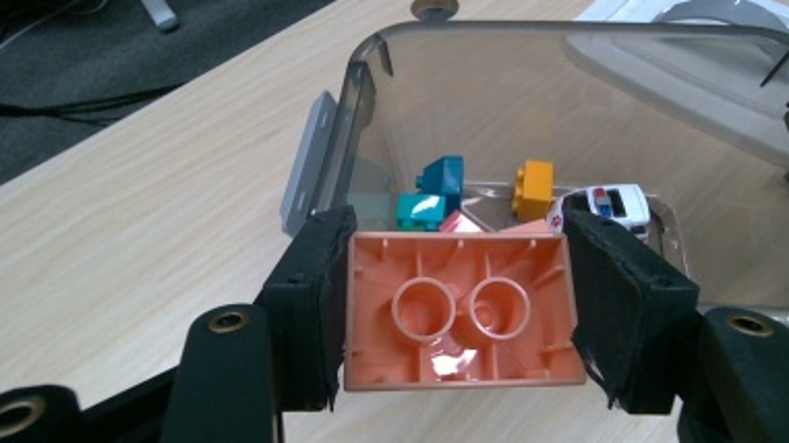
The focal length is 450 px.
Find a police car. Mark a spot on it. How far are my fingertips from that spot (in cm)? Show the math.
Where the fingertips would meet: at (458, 251), depth ≈ 11.4 cm
Police car: at (614, 201), depth ≈ 28.4 cm
Forward = object depth − fingertip depth = 28.4 − 11.4 = 17.0 cm
Right of the fingertips ≈ 11.3 cm
Down from the fingertips ≈ -2.0 cm
Straight-line distance = √(forward² + right² + down²) = √(17.0² + 11.3² + (-2.0)²) = 20.5 cm
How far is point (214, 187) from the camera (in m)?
0.364
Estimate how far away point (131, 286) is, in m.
0.322
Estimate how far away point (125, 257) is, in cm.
33.5
